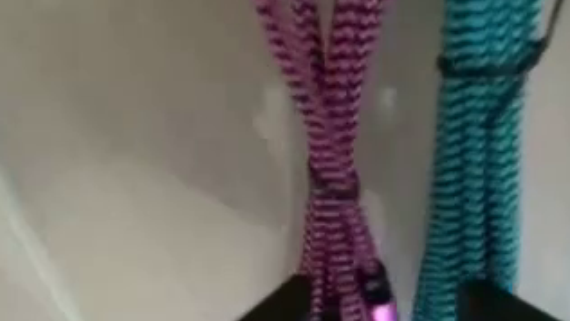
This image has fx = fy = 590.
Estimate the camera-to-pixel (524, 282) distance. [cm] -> I'd estimate 13.8 centimeters.
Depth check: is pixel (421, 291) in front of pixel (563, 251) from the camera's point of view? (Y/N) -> Y
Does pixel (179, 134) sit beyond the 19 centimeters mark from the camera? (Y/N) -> N
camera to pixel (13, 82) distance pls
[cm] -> Depth: 10.0 centimeters.
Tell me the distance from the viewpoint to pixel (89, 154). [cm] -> It's about 10.8 centimeters away.
